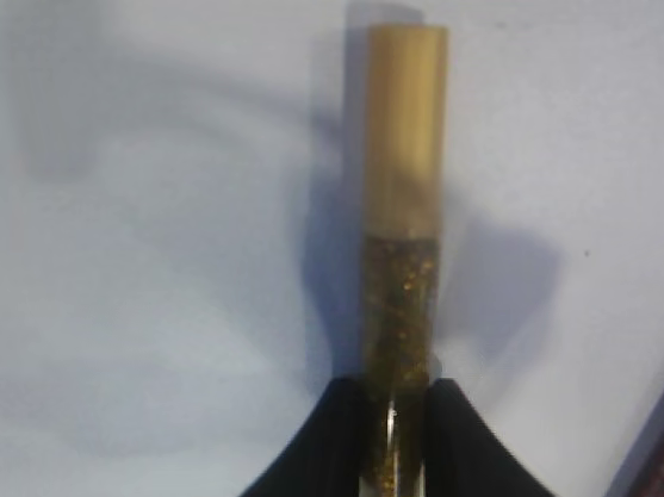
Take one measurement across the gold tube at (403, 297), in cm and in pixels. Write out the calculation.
Real size ≈ 1.3 cm
Edge pixels: (362, 296), (435, 299)
Size in the image = √((435 - 362)² + (299 - 296)²) = 73 px
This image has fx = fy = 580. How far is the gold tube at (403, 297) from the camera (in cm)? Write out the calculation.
Distance = focal length · real size / size in the image = 580 · 1.3 / 73 = 10.3 cm
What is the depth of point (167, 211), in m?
0.102
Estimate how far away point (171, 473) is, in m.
0.125
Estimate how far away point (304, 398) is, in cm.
12.1
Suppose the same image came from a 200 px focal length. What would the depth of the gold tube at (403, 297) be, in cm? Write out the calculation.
Distance = focal length · real size / size in the image = 200 · 1.3 / 73 = 3.6 cm
